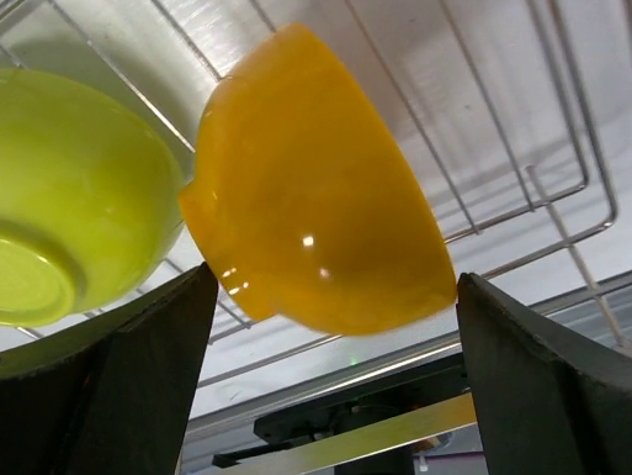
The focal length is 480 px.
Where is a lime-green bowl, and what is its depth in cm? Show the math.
Pixel: (70, 183)
Endpoints: (72, 82), (72, 312)
Size in the image = 312 - 82 = 230 px
True size: about 8.9 cm
Distance from the camera = focal length * true size / size in the image = 480 * 8.9 / 230 = 18.6 cm
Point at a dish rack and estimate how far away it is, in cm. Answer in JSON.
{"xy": [534, 191], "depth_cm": 26.7}
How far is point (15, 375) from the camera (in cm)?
6.6
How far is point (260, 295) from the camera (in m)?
0.135
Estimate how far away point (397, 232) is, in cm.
12.1
